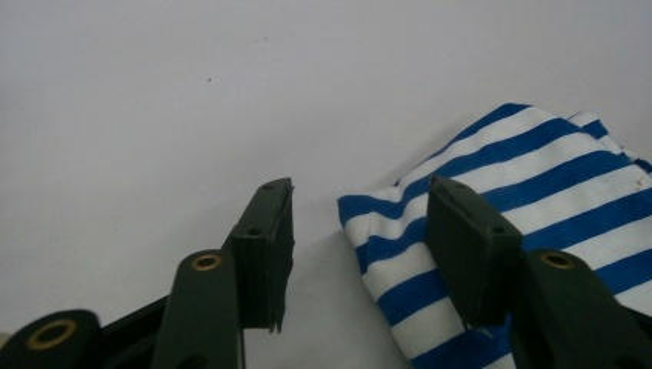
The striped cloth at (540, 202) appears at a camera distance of 12.3 cm.
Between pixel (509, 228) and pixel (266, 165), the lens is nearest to pixel (509, 228).
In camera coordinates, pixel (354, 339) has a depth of 11.3 cm.
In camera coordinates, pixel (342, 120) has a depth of 17.1 cm.
